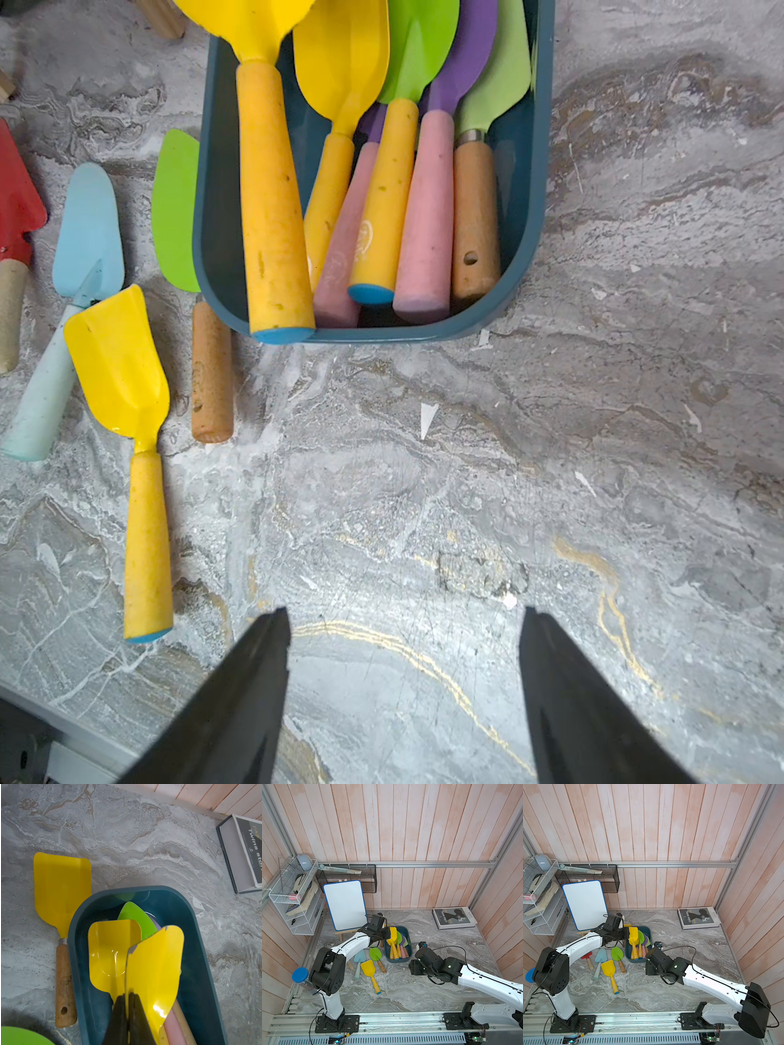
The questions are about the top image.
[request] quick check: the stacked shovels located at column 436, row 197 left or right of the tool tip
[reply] right
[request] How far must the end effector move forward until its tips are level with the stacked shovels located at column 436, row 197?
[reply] about 15.3 cm
